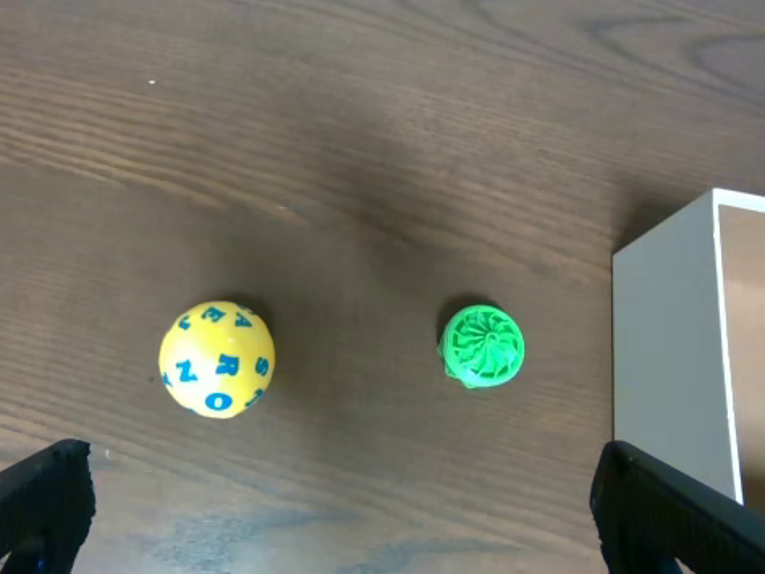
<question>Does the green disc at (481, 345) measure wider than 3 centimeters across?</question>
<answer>yes</answer>
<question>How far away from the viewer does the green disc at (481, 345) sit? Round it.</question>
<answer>approximately 33 centimeters</answer>
